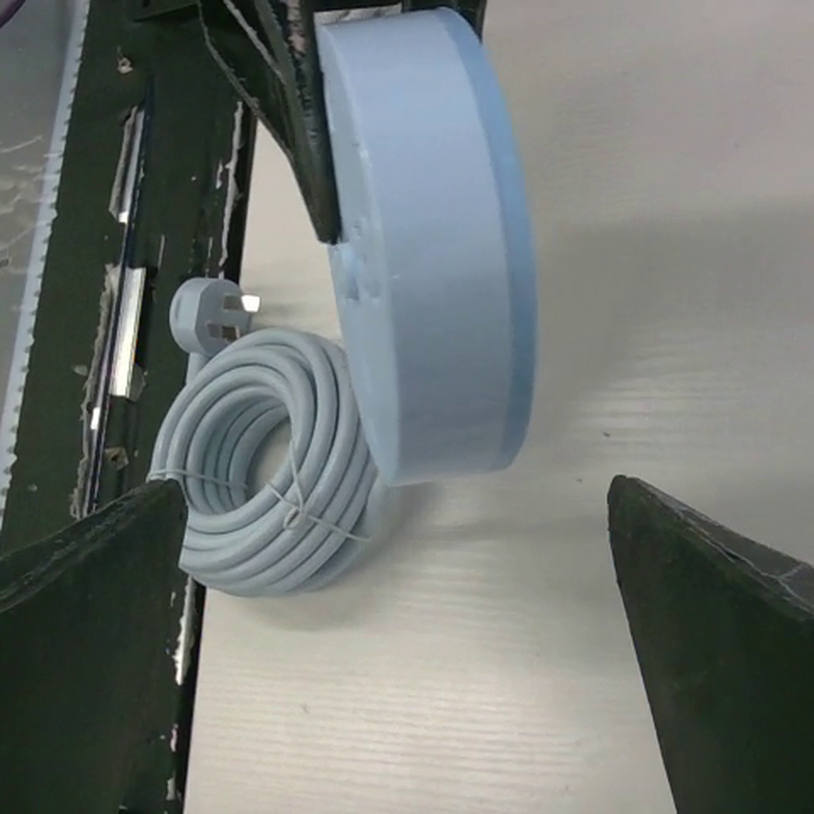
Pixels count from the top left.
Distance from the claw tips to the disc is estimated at 5 centimetres.
